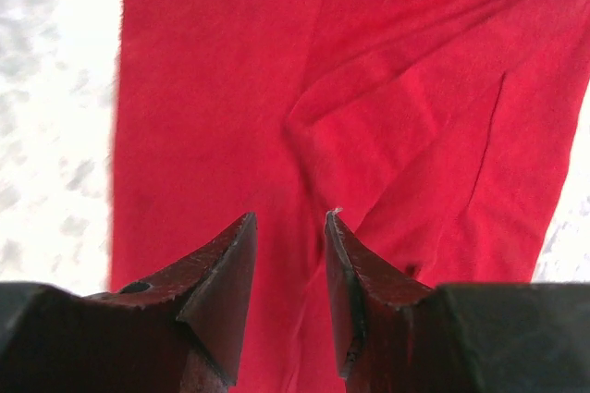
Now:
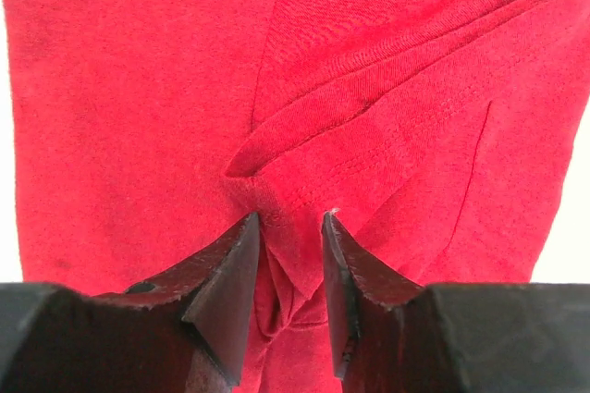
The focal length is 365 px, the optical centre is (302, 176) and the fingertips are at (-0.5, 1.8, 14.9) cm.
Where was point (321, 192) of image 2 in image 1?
[360, 146]
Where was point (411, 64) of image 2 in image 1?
[435, 39]
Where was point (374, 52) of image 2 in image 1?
[404, 29]
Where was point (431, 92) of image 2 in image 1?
[451, 63]
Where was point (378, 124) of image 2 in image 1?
[407, 89]
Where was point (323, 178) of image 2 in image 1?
[362, 133]
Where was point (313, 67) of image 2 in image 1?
[354, 41]
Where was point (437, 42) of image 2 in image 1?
[457, 22]
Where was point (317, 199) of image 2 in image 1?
[358, 149]
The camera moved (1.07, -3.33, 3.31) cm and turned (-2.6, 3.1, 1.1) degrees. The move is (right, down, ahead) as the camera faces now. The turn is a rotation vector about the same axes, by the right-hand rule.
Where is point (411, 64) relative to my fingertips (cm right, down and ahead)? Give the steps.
Same point in image 1: (435, 39)
Lens distortion: small
Corrected for the turn = (435, 39) rotated by (2.6, -3.1, -1.1) degrees = (412, 20)
Shift in y = 20 − 64 = -44 px
Pixels from centre = 20 − 176 = -156 px
Depth = (focal length × move down − pixels from centre × move ahead) / shift = (365 × (-3.33) − (-156) × 3.31) / (-44) = (-1215.45 − (-516.36)) / (-44) = -699.09 / (-44) = 15.9 cm
Right of the camera = (x − centre x) × depth / focal length = (411 − 302) × 15.9 / 365 = 4.7 cm
Down from the camera = (y − centre y) × depth / focal length = (64 − 176) × 15.9 / 365 = -4.9 cm
Offset = (right, down, depth) − fingertips = (4.7, -4.9, 15.9) − (-0.5, 1.8, 14.9) = (5.2, -6.7, 1.0) cm
Would closing now pinch that exact spot? no
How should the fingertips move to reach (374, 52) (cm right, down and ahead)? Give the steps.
Same point in image 1: (404, 29)
Lens distortion: small
Corrected for the turn = (404, 29) rotated by (2.6, -3.1, -1.1) degrees = (382, 10)
Shift in y = 10 − 52 = -42 px
Pixels from centre = 10 − 176 = -166 px
Depth = (focal length × move down − pixels from centre × move ahead) / shift = (365 × (-3.33) − (-166) × 3.31) / (-42) = (-1215.45 − (-549.46)) / (-42) = -665.99 / (-42) = 15.9 cm
Right of the camera = (x − centre x) × depth / focal length = (374 − 302) × 15.9 / 365 = 3.1 cm
Down from the camera = (y − centre y) × depth / focal length = (52 − 176) × 15.9 / 365 = -5.4 cm
Offset = (right, down, depth) − fingertips = (3.1, -5.4, 15.9) − (-0.5, 1.8, 14.9) = (3.6, -7.2, 1.0) cm
Would closing now pinch that exact spot? no
